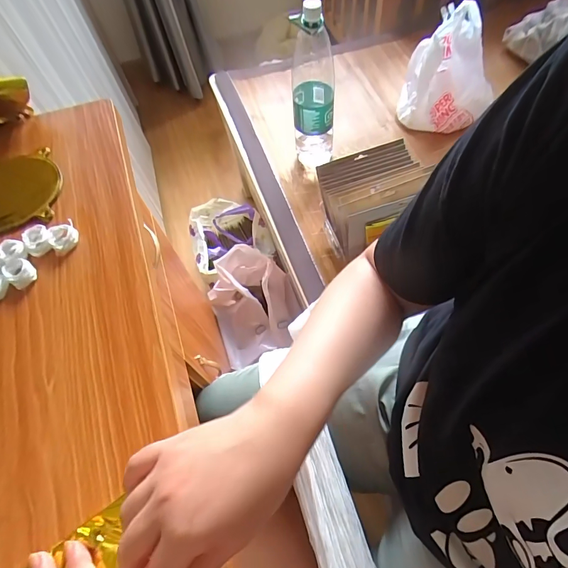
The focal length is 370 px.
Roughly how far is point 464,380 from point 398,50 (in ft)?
3.710

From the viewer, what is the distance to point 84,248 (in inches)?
16.54

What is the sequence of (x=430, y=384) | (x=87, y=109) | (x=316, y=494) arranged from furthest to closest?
(x=87, y=109) > (x=316, y=494) > (x=430, y=384)

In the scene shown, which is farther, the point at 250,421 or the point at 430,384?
the point at 430,384

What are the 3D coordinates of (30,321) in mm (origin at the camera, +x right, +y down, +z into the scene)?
(-241, 37, 380)

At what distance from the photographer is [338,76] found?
988 millimetres

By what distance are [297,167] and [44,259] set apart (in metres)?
0.628

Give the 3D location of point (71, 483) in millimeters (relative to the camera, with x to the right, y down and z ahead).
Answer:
(-166, 158, 302)

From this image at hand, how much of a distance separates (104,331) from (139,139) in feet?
3.955

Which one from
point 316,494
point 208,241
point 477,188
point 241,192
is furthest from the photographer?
point 241,192

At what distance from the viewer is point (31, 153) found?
50.7 cm

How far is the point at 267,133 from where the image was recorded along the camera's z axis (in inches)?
41.07

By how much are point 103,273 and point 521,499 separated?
42.9 centimetres

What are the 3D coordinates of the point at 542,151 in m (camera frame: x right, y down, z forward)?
(0.148, -0.076, 0.206)

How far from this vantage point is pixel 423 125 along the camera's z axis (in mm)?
930

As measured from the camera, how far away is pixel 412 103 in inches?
34.85

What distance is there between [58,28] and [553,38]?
1182 mm

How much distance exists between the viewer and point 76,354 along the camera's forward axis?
357mm

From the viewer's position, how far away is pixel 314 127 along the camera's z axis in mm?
810

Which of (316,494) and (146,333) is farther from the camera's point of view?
(316,494)

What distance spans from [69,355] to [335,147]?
76.2cm

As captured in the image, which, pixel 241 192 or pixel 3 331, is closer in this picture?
pixel 3 331

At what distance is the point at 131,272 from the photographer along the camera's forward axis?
404 millimetres
